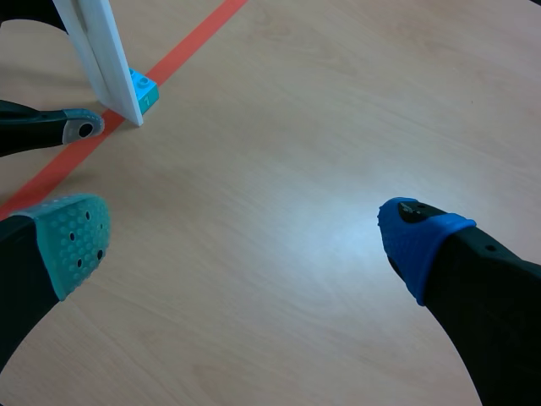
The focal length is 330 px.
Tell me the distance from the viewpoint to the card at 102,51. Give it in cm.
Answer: around 23.1 centimeters
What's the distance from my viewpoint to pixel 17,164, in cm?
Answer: around 27.9 centimeters
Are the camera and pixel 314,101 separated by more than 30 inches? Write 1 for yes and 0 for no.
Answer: 0
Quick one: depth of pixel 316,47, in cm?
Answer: around 37.6 centimeters
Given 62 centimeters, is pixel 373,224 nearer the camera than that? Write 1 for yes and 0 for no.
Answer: 1
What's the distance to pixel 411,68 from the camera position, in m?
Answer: around 0.386 meters
